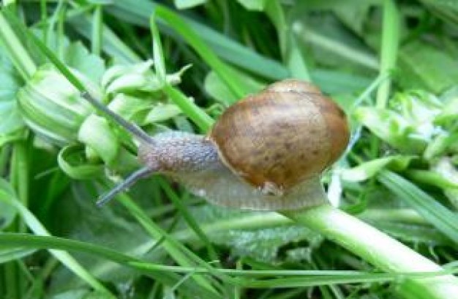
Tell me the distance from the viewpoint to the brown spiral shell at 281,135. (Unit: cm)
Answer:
17.8 cm
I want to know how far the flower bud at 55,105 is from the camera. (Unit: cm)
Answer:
19.0 cm
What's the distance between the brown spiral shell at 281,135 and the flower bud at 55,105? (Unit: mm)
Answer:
35 mm
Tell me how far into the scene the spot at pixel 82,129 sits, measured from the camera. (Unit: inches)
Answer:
7.4 in
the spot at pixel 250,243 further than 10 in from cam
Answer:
no
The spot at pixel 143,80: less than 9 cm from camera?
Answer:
no
